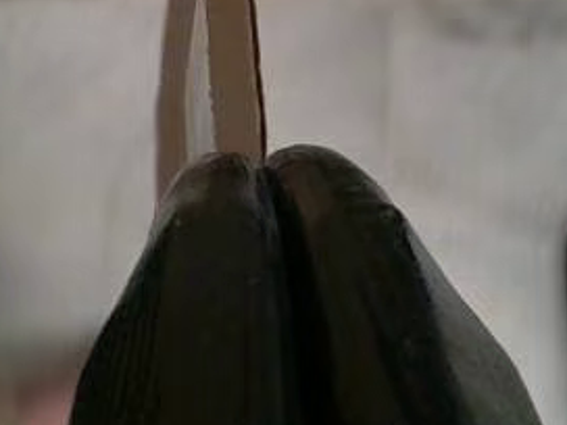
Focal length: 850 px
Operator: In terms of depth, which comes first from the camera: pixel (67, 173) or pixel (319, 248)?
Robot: Pixel (319, 248)
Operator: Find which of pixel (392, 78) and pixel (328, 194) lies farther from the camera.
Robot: Pixel (392, 78)
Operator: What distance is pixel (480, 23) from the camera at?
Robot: 64.6 cm
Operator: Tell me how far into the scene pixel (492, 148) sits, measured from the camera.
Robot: 64.6 cm
